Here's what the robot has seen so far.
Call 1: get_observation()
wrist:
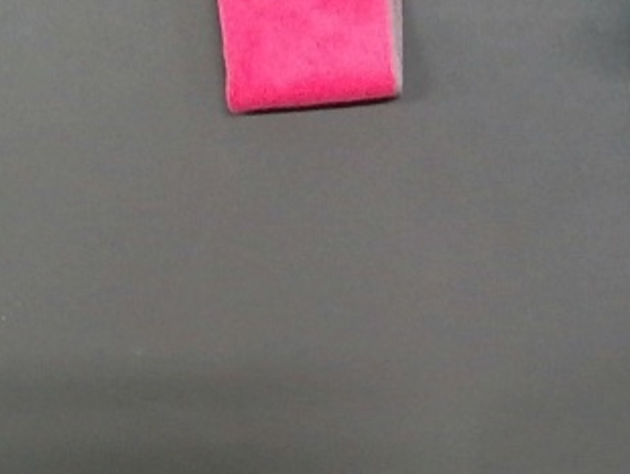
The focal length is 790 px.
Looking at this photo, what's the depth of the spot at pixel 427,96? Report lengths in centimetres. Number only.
54.9
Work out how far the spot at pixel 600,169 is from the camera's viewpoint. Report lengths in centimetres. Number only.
54.3
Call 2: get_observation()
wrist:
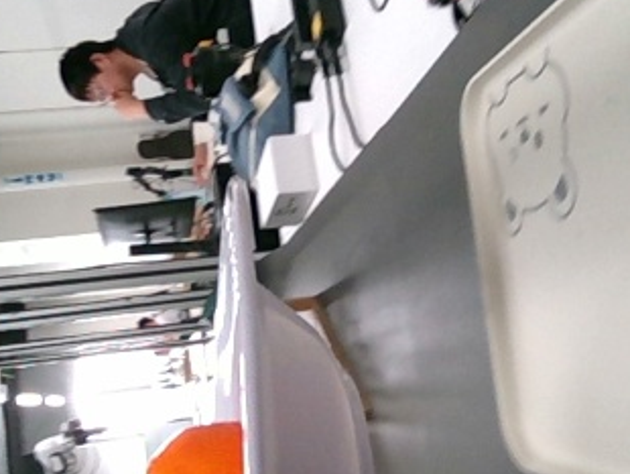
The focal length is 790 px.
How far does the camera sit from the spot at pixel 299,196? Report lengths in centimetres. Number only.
119.2
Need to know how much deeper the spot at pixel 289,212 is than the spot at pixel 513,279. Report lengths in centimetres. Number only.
71.7
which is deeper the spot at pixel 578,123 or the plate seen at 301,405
spot at pixel 578,123
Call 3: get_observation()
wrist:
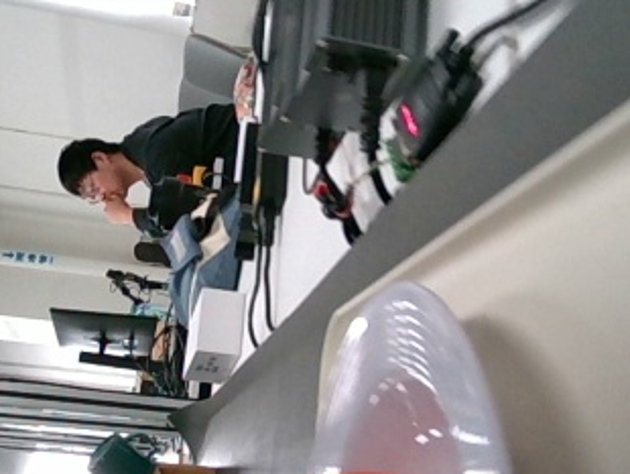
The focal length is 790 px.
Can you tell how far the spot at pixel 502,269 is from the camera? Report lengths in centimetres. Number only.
26.9
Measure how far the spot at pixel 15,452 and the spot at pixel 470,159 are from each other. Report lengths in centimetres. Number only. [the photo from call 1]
42.5
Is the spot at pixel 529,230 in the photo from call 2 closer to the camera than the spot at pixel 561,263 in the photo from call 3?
no
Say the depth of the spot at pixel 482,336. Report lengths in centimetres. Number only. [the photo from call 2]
59.3
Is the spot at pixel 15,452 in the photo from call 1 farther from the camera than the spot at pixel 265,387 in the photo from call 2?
yes
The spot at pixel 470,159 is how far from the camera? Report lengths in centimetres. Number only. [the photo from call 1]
55.2
